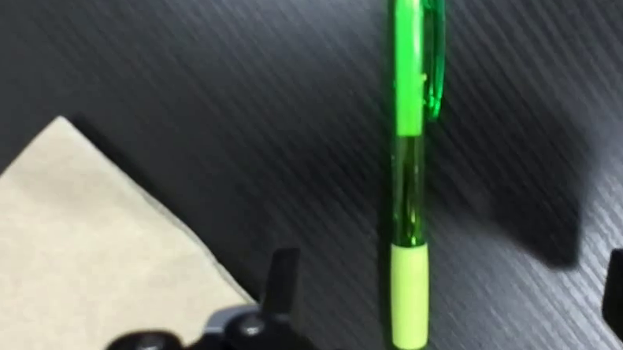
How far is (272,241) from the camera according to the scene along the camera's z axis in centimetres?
17.0

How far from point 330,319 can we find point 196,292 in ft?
0.14

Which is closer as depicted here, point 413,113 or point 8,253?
point 413,113

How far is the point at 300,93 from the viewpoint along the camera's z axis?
0.16 metres

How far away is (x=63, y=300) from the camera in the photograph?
0.18 metres

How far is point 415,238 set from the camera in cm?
15.9

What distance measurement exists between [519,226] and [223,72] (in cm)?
9.4

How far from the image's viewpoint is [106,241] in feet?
0.56

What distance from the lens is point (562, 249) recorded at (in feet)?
0.54

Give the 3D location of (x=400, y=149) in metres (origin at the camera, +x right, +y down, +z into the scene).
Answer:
(0.024, -0.007, 0.156)

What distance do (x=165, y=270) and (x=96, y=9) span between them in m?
0.07

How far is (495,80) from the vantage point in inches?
6.11

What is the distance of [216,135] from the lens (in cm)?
16.4

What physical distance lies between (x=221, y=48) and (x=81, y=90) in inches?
1.62

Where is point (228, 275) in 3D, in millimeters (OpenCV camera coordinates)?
(-25, 30, 171)

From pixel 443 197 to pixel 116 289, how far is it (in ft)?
0.33

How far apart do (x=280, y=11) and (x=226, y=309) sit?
8.5 centimetres

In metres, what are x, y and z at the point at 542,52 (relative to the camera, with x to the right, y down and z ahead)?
(0.061, -0.033, 0.153)

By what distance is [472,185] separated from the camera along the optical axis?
0.532ft
